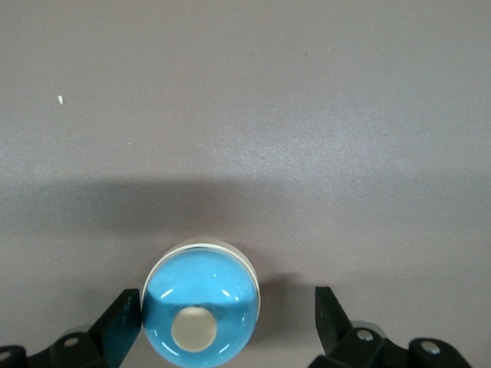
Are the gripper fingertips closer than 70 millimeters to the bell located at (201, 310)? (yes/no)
Yes.
